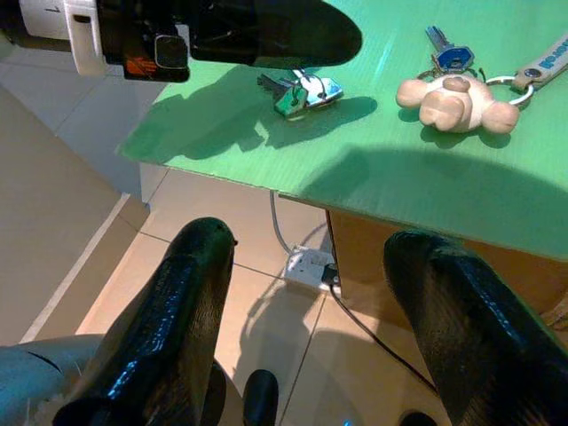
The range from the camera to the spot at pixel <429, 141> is 18.0 cm.
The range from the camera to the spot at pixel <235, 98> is 22.9 cm.
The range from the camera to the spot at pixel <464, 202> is 15.8 cm.
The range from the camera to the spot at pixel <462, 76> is 16.6 cm.
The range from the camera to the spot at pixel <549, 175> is 15.8 cm.
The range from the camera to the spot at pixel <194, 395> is 6.9 cm.
